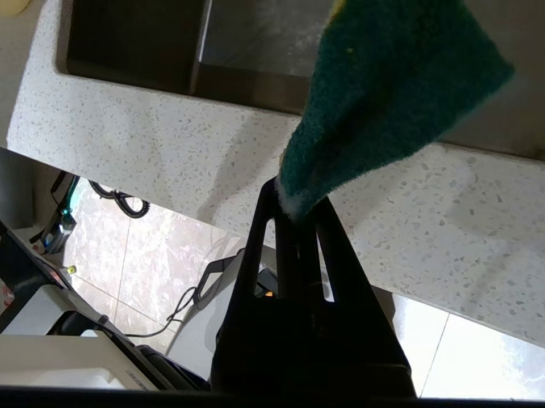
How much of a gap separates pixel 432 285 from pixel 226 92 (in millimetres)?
399

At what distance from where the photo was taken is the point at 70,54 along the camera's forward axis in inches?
15.29

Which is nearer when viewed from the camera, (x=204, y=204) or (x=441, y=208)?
(x=441, y=208)

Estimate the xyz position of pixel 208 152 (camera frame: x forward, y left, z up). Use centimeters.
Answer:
(29.9, 5.3, 4.3)

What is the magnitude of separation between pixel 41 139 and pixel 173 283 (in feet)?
3.583

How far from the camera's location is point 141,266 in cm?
148.0

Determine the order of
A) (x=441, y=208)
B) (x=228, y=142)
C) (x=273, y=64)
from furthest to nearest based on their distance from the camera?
(x=273, y=64) > (x=228, y=142) > (x=441, y=208)

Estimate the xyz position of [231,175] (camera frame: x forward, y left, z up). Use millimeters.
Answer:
(290, 33, 23)

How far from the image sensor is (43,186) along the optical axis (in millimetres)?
1716

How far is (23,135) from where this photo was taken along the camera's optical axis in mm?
407

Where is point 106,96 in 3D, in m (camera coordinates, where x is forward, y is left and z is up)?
(0.346, 0.161, 0.104)

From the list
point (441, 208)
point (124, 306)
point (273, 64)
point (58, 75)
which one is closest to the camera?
point (441, 208)

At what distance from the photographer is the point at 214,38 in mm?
534

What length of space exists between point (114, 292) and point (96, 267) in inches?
5.85

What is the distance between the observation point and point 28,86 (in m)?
0.400

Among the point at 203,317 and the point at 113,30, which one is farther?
the point at 203,317

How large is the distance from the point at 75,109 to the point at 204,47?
244mm

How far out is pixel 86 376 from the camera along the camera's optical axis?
12.23 inches

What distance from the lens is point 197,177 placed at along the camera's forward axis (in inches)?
12.00

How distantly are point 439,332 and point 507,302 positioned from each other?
85.9 centimetres

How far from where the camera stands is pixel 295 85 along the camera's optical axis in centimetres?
47.5

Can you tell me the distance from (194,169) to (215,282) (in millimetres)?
816

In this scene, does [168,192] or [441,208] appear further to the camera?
[168,192]
